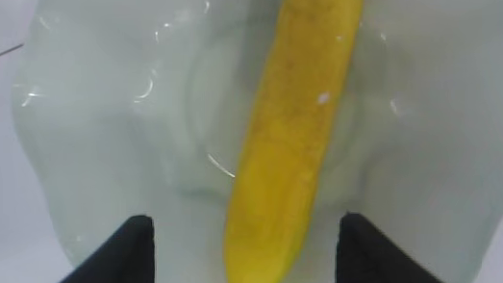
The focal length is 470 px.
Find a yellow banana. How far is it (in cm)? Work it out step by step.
Pixel: (299, 120)
Edge pixels: (255, 100), (333, 120)
Span in pixels = sqrt((333 - 255)**2 + (120 - 100)**2) = 81 px
Physical span ~ 3.4 cm
Depth = focal length * physical span / span in pixels = 470 * 3.4 / 81 = 19.7 cm
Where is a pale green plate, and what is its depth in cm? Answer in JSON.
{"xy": [102, 53], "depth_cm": 23.8}
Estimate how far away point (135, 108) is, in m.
0.24
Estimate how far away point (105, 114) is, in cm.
23.4
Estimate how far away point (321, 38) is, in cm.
20.1
